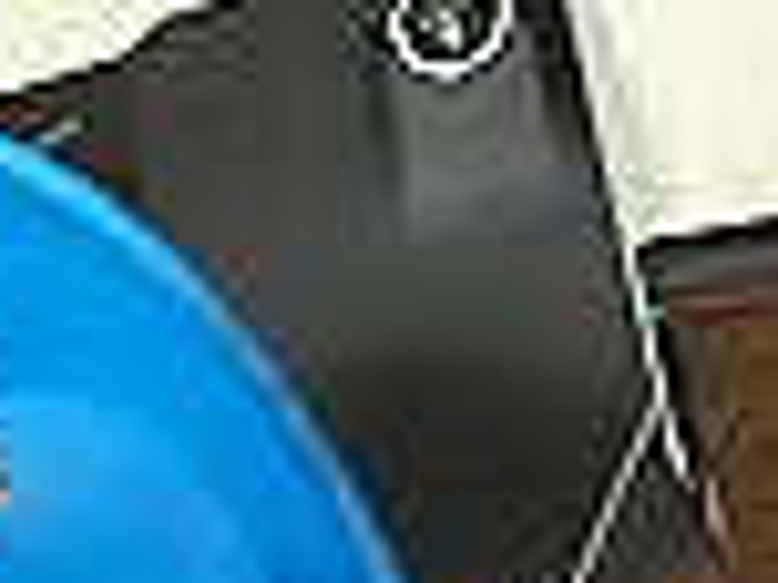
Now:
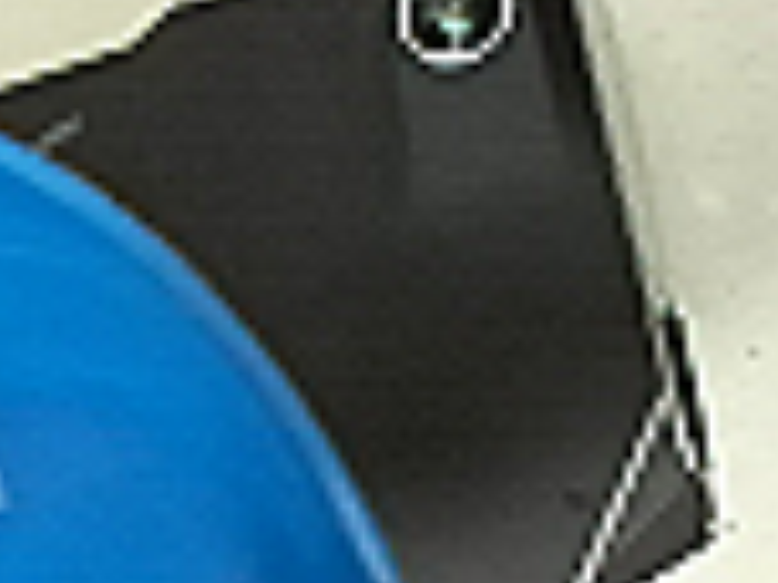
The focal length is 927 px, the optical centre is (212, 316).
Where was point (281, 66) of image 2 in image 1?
[274, 74]
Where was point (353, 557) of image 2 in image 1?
on the gripper
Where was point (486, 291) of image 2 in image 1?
[478, 301]
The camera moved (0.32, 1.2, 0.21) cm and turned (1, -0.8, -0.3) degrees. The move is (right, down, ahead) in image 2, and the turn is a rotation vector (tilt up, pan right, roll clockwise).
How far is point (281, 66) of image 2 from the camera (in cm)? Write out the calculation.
Match in image 1: (274, 74)
Lens distortion: small
Without the rotation = (274, 74) rotated by (-1, 0.8, 0.3) degrees = (288, 91)
Shift in y = 91 - 66 = 25 px
Pixels from centre = 91 - 316 = -225 px
Depth = (focal length × move down - pixels from centre × move ahead) / shift = (927 × 1.2 - (-225) × 0.21) / 25 = (1112.4 - (-47.25)) / 25 = 1159.65 / 25 = 46.4 cm
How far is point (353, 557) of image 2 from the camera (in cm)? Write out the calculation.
Match in image 1: it moves with the camera, so can't triangulate
Depth ≈ 11.5 cm
